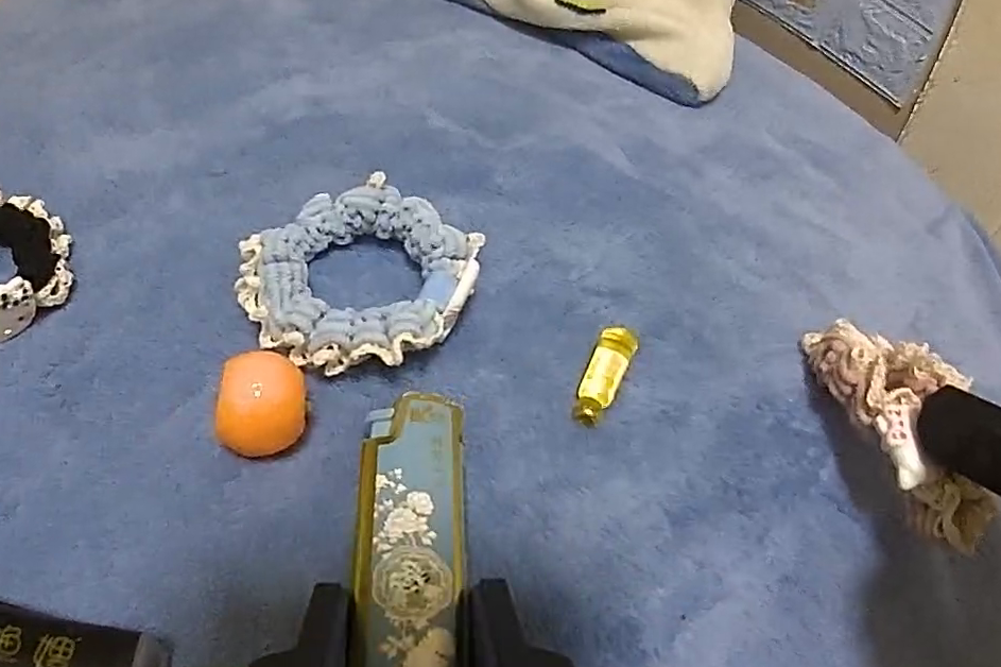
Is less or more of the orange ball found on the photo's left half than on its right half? more
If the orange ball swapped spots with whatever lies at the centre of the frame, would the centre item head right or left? left
